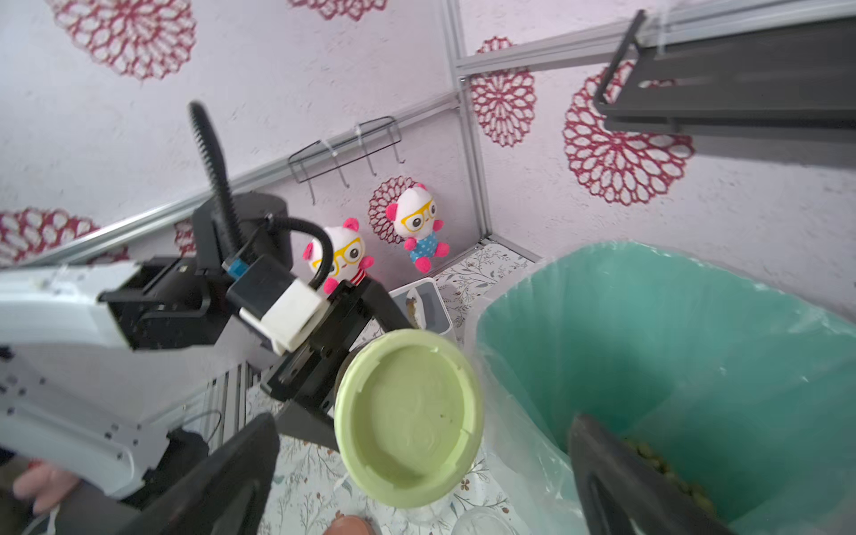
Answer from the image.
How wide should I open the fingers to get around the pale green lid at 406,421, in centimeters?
~7.3 centimeters
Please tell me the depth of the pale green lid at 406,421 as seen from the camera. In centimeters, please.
~15.0 centimeters
